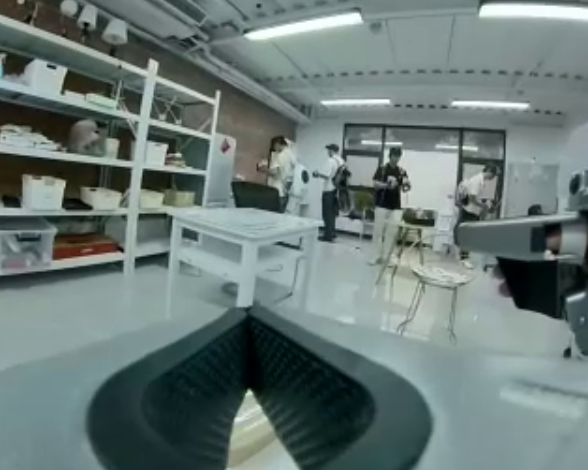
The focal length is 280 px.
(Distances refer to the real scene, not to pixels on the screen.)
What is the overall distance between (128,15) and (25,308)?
2951mm

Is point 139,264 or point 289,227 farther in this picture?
point 139,264

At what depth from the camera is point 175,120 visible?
287.8cm

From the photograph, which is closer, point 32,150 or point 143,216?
point 32,150

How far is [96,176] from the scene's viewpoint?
2.430 meters

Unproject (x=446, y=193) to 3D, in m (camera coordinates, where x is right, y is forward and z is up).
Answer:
(3.399, 6.072, 0.793)

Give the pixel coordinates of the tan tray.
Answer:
[248,431]

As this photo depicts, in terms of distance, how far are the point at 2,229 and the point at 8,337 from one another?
0.766m

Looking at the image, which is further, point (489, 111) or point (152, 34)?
point (489, 111)

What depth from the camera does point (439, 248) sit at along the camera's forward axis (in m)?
5.558

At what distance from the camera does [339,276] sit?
11.916 feet

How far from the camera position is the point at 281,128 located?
5986 mm

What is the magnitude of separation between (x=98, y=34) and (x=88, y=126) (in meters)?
1.198

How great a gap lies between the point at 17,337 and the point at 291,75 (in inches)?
201.71

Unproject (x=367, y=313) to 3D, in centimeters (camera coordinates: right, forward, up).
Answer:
(66.7, 261.2, -71.3)

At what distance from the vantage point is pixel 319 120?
6524mm

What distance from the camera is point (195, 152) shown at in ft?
10.683

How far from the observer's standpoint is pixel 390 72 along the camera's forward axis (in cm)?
413.8
